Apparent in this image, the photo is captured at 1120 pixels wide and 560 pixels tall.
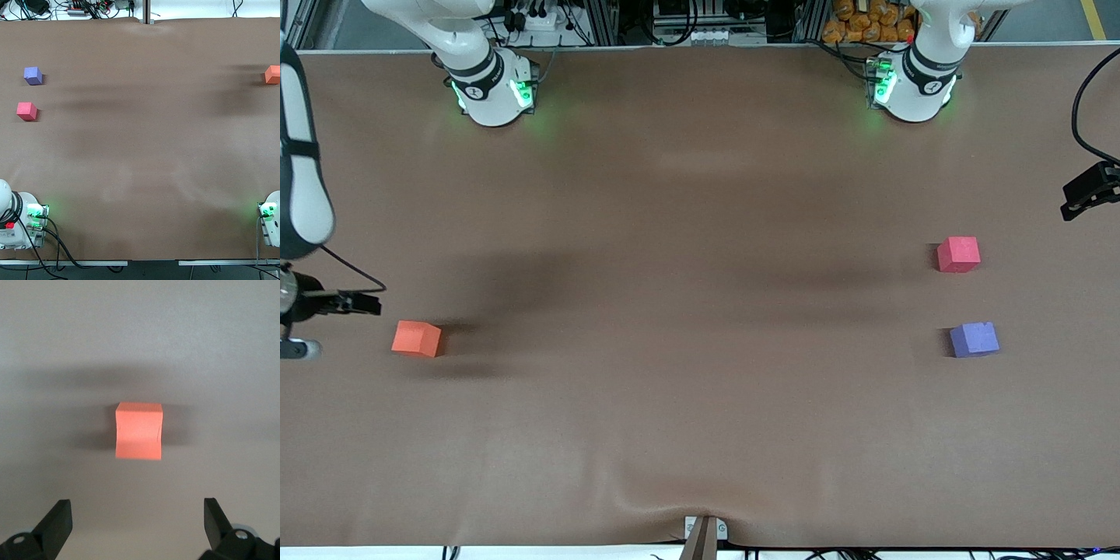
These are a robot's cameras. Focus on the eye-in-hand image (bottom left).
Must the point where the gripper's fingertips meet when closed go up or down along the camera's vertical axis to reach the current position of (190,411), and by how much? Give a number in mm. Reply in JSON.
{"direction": "up", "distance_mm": 72}

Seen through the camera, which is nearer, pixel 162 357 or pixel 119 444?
pixel 119 444

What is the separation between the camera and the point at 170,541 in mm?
396

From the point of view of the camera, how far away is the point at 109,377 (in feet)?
1.075

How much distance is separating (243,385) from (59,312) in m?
0.276

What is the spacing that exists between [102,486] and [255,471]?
0.819 ft

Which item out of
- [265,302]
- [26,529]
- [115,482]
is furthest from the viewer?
[26,529]

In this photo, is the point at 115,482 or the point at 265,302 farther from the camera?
the point at 115,482

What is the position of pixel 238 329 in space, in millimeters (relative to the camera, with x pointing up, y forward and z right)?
(124, 301, 136)

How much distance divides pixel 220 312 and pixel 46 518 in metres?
0.306

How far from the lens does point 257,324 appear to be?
297mm

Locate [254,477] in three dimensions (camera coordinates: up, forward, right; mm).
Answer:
(-94, 357, 187)

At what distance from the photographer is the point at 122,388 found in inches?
13.02

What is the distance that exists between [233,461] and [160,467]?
0.117 m

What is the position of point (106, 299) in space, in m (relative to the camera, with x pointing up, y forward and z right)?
(0.159, 0.301, -0.044)

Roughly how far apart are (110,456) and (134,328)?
0.193 meters

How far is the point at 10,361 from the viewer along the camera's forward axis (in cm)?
32.9

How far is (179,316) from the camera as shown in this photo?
30.1 cm

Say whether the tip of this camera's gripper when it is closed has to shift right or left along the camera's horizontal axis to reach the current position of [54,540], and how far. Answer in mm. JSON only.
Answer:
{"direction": "left", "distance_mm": 46}

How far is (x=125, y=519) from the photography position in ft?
1.275

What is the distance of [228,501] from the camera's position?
14.60 inches

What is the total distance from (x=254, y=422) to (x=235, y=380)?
0.239 feet

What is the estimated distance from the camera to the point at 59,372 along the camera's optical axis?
330mm

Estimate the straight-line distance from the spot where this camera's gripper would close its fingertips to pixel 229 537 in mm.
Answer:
75

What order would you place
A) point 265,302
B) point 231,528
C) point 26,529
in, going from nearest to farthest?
point 231,528
point 265,302
point 26,529

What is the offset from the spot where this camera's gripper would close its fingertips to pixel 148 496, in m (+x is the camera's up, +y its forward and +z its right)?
(-0.066, 0.211, 0.015)

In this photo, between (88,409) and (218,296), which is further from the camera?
(88,409)
